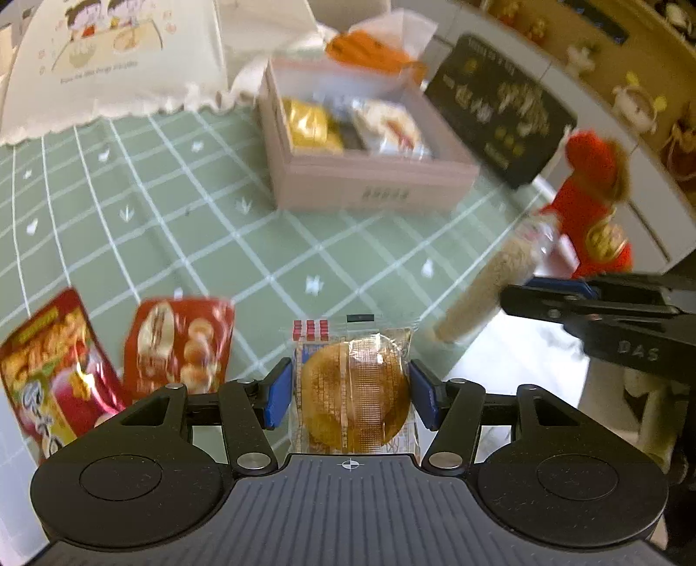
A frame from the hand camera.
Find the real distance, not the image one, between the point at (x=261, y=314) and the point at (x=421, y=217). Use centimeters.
20.0 cm
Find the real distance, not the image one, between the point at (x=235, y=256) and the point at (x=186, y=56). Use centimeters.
29.3 cm
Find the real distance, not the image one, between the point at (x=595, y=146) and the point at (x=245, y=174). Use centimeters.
41.4 cm
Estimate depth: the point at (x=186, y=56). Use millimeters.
294 mm
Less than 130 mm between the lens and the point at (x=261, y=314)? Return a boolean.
False
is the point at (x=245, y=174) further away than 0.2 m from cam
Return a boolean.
True
